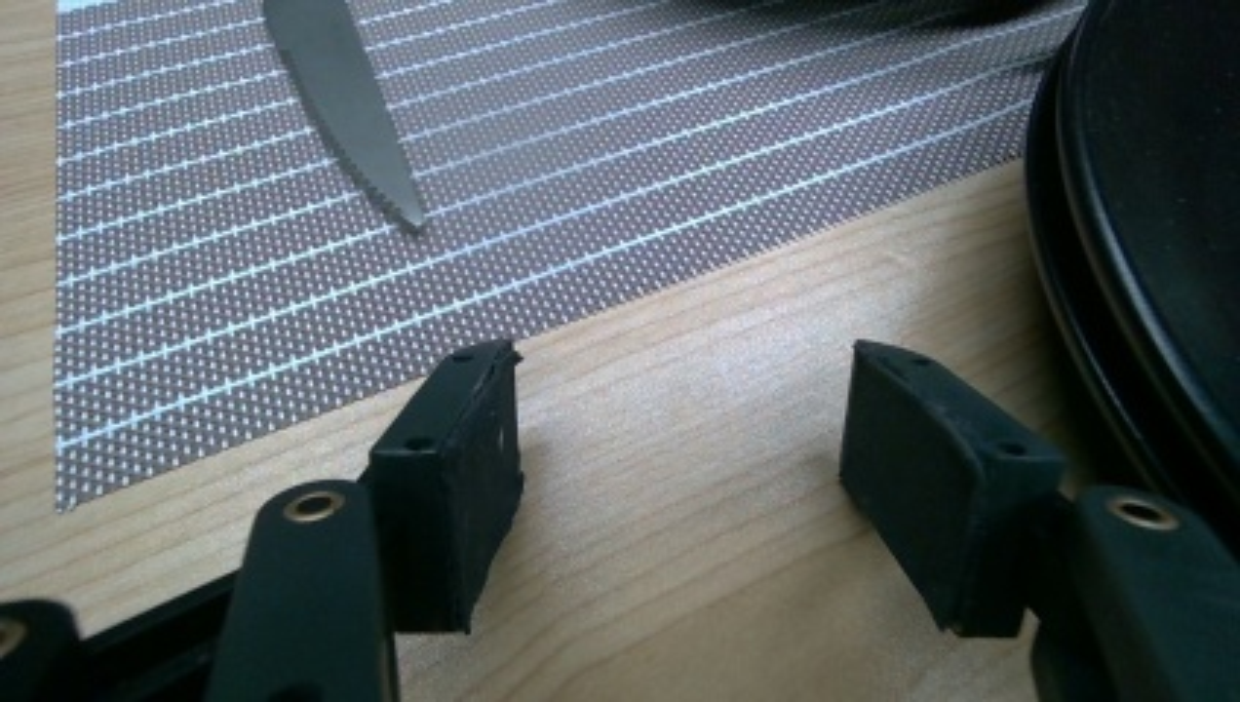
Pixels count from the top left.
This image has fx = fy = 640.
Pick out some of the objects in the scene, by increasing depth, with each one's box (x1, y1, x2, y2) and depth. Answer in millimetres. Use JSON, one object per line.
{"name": "black round plate", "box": [1027, 0, 1240, 541], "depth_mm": 102}
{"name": "gray woven placemat", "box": [56, 0, 1079, 509], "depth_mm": 125}
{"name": "gray knife blade", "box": [263, 0, 427, 231], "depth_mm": 162}

